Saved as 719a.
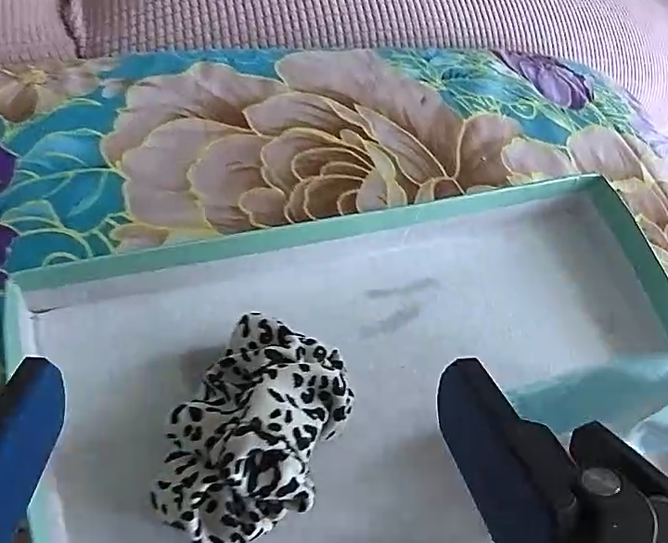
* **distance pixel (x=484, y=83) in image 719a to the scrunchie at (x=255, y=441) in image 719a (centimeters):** 28
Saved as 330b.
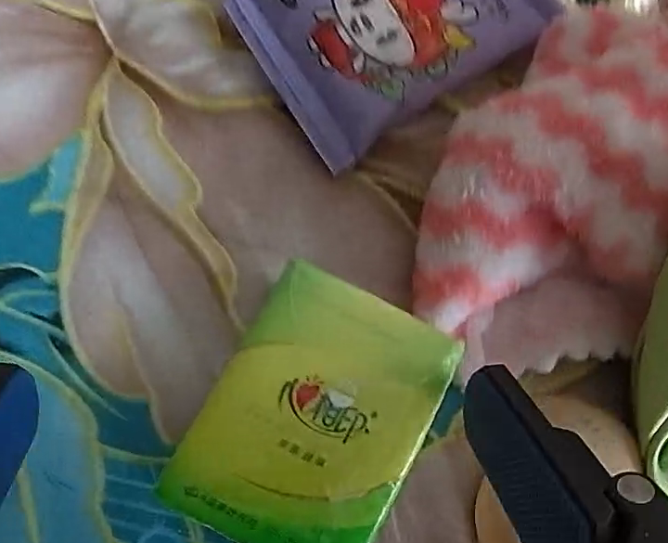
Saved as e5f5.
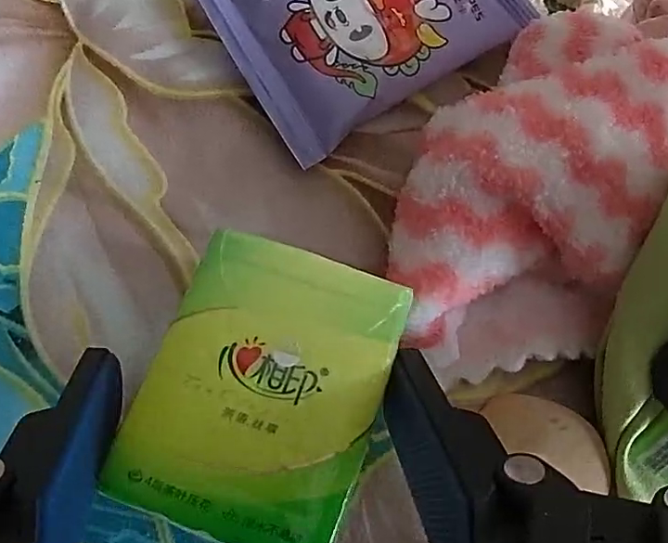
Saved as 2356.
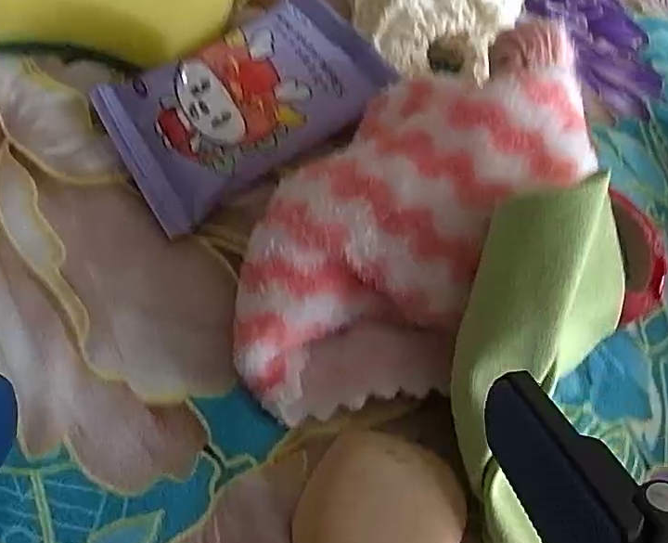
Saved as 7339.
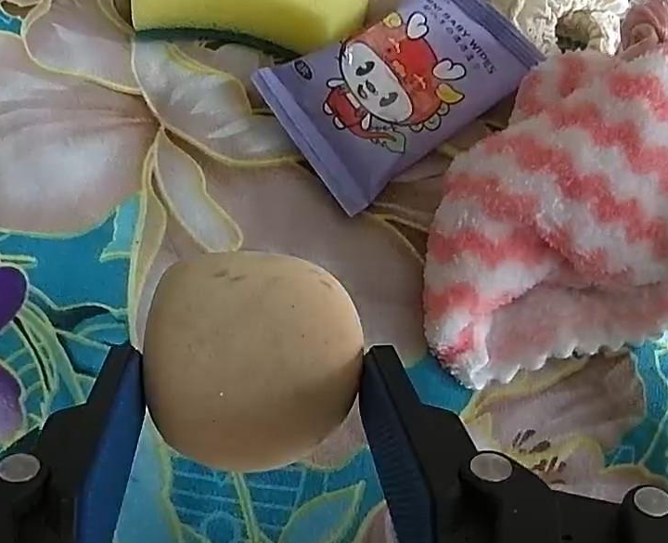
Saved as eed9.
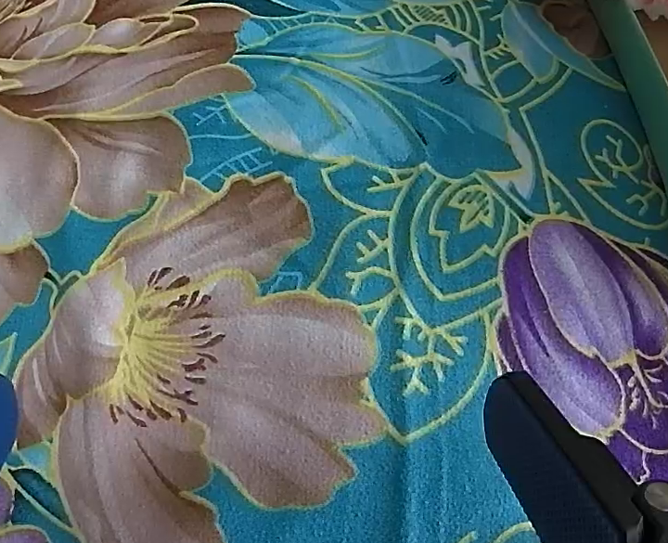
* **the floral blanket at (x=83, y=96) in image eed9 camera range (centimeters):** 20
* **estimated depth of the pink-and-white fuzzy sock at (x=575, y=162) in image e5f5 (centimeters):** 12
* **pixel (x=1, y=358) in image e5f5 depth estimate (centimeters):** 12
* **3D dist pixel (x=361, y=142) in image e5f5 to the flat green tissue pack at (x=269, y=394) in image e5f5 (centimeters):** 9
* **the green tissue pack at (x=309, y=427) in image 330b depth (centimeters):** 12
